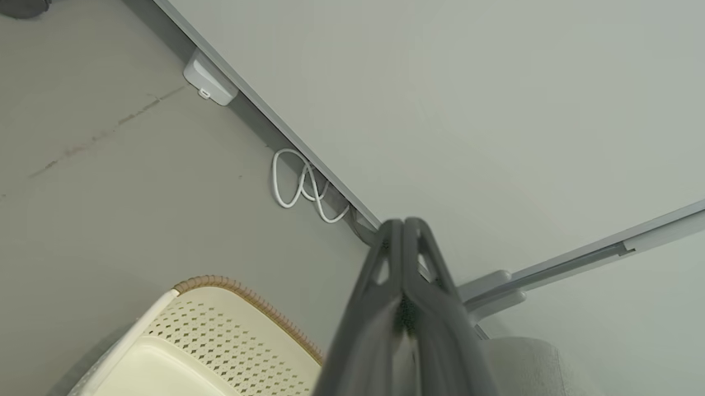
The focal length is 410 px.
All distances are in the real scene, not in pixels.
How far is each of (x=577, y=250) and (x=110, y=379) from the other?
2.736 ft

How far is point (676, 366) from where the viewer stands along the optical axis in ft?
3.08

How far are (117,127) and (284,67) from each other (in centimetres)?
27.5

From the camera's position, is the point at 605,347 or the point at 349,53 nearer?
the point at 349,53

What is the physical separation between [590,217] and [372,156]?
1.527ft

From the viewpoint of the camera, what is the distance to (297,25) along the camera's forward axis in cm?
68.4

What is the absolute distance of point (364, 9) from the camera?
0.64 meters

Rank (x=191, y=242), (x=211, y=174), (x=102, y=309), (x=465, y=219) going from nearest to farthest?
(x=102, y=309) < (x=191, y=242) < (x=211, y=174) < (x=465, y=219)

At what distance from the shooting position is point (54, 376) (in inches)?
17.51

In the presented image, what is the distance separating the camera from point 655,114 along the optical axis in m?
0.61

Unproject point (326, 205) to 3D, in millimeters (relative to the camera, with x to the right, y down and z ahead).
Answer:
(-53, 16, 916)

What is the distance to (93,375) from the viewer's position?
31.8 cm

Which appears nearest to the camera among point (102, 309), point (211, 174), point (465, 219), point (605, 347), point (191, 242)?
point (102, 309)

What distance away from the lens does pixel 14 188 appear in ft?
1.65

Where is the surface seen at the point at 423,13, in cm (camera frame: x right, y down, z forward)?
(11.2, -29.1, 62.3)

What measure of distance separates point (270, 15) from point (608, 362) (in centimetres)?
115.7

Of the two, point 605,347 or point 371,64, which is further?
point 605,347

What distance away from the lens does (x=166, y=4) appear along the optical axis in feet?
2.35

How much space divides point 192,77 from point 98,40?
0.487ft

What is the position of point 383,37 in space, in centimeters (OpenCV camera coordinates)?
(5.1, -26.4, 66.0)

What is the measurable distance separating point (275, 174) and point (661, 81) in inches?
28.17

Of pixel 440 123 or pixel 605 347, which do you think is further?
pixel 605 347

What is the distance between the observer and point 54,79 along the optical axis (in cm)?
59.6
